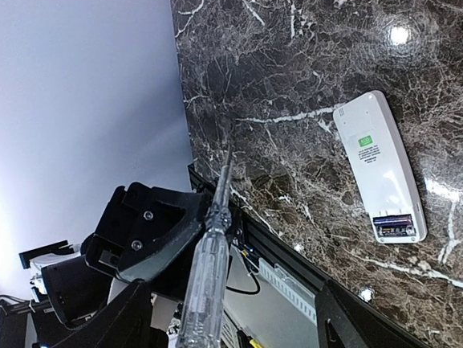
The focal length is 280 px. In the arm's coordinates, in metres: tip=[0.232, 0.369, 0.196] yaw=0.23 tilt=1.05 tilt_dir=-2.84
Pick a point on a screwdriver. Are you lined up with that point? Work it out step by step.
Screwdriver: at (209, 268)
Going straight down, the gripper lands at: (440, 163)
Gap right in the picture ~ -0.011 m
Gap up in the picture ~ 0.008 m (measured parallel to the ground, though from here the point appears below the landing spot)
Picture right, in the arm's axes = (cos(yaw), sin(yaw)) = (cos(0.23), sin(0.23)) = (0.974, 0.228)
Picture up, in the arm's axes = (-sin(yaw), cos(yaw)) = (-0.228, 0.974)
Move = gap right * picture right + gap up * picture up = -0.011 * (0.974, 0.228) + 0.008 * (-0.228, 0.974) = (-0.013, 0.005) m
Goal = tip + move = (0.232, 0.369) + (-0.013, 0.005) = (0.219, 0.374) m
Length of the move = sqrt((-0.013)**2 + 0.005**2) = 0.014 m
Lined up (within 0.02 m)? 0.014 < 0.02, so yes
